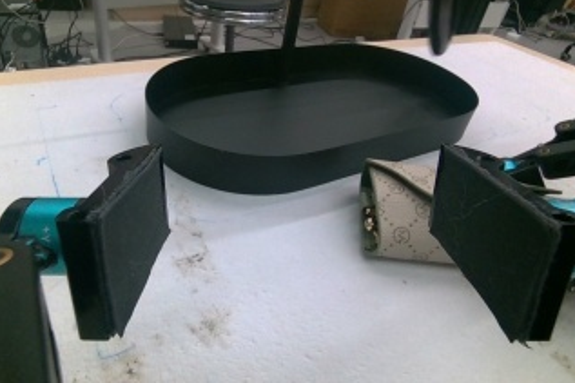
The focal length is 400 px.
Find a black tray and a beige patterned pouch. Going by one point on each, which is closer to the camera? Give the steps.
Black tray: at (263, 131), depth ≈ 31.4 cm
Beige patterned pouch: at (396, 184), depth ≈ 23.1 cm
Compare the depths: 23.1 < 31.4
Closer: beige patterned pouch
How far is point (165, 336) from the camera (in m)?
0.17
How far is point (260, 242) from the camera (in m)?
0.22
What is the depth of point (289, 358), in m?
0.17
